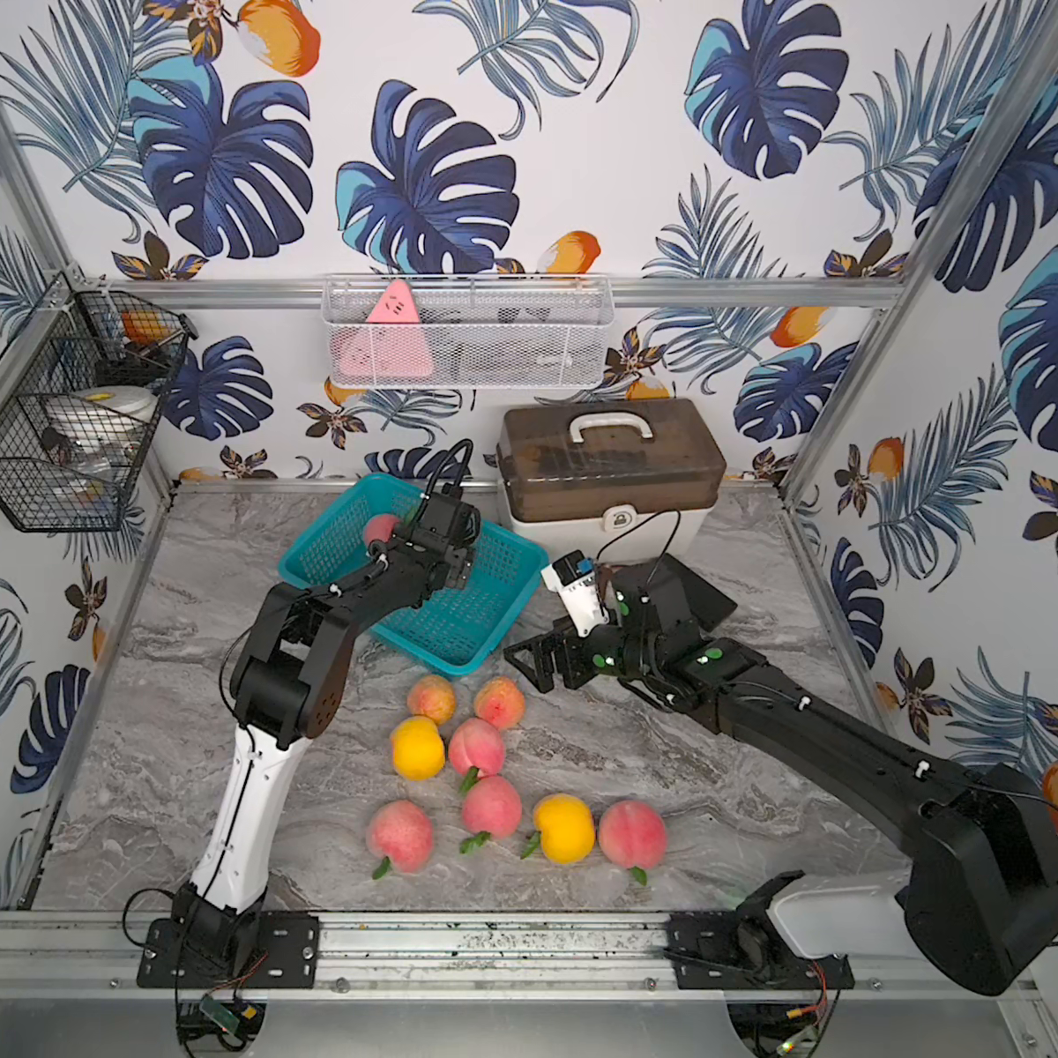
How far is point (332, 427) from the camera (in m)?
1.189
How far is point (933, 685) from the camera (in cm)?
91.1
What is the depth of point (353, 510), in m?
1.101
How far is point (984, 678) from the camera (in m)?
0.817
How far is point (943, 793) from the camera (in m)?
0.452
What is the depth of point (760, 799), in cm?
87.5
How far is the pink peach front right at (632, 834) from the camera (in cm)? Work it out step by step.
Edges: (596, 834), (669, 834)
True span ≈ 8.6 cm
Span in the image = 669 − 596 = 73 px
Focal length ≈ 660 px
Distance = focal length × true span / span in the image = 660 × 8.6 / 73 = 77.8 cm
